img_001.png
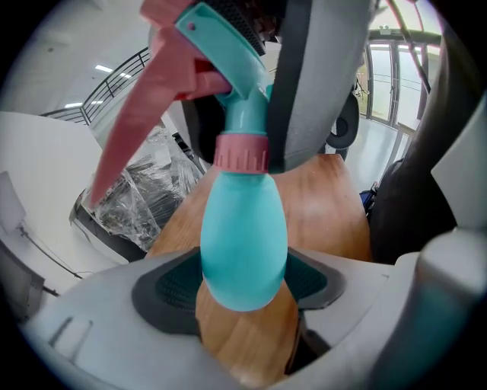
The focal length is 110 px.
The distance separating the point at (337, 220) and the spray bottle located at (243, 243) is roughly 0.265 m.
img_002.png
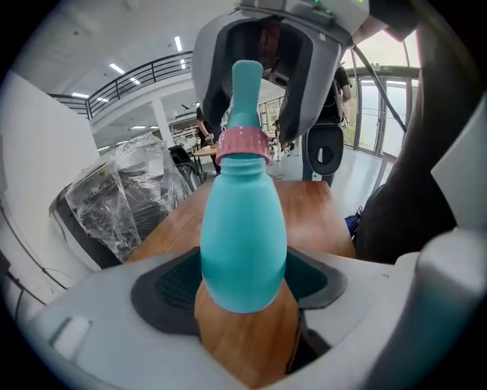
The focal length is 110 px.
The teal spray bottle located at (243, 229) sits 0.056 m from the camera.
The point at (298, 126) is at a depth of 0.056 m.
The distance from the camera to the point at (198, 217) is 0.371 m.
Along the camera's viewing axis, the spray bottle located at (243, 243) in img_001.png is 0.057 m out.
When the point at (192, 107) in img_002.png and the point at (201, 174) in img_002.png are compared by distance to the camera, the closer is the point at (201, 174) in img_002.png.
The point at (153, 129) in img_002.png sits 3.809 m from the camera.
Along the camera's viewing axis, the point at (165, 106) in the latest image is 2.794 m out.
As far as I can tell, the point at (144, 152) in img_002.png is 0.414 m from the camera.
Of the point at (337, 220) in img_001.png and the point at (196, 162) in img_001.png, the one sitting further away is the point at (196, 162) in img_001.png.
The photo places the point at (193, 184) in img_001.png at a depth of 0.701 m.
